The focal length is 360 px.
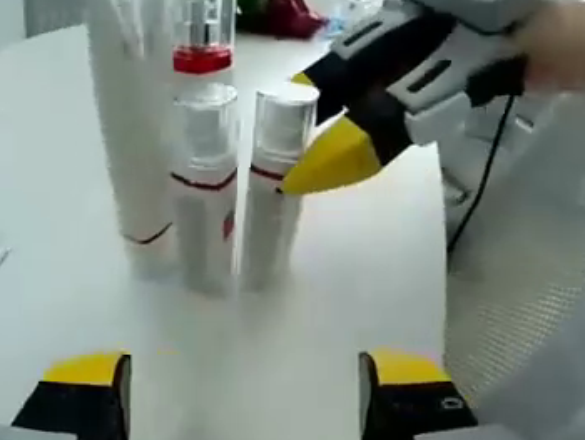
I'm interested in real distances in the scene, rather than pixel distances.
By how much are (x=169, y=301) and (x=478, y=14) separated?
0.229 meters

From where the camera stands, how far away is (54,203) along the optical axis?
24.7cm

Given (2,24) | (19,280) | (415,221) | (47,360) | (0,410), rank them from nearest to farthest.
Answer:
1. (0,410)
2. (47,360)
3. (19,280)
4. (415,221)
5. (2,24)

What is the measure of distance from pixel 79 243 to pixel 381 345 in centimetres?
21.6

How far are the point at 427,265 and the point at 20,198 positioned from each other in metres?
0.347

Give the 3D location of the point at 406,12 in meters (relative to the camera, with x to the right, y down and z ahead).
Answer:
(0.069, -0.114, 0.168)

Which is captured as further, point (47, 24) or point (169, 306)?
point (47, 24)

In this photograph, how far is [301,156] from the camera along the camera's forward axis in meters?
0.166

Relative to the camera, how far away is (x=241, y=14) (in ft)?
3.029

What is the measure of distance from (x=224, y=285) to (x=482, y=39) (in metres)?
0.202

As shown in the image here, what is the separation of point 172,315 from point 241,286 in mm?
48

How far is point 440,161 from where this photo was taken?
413 millimetres

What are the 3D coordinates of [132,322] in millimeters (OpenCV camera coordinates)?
(-90, 61, 184)

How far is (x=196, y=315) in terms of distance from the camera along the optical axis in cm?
19.8

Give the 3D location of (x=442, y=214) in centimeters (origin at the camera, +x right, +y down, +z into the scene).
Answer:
(14.7, -0.3, 32.5)

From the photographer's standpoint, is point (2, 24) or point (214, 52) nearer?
point (214, 52)

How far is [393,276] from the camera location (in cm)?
25.1

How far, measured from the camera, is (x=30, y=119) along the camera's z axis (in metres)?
0.356

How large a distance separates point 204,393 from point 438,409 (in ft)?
0.404

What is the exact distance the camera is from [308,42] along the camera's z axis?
0.942 meters

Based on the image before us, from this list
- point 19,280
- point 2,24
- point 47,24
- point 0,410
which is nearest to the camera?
point 0,410

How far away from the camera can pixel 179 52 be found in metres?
0.171

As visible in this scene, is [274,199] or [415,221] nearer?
[274,199]
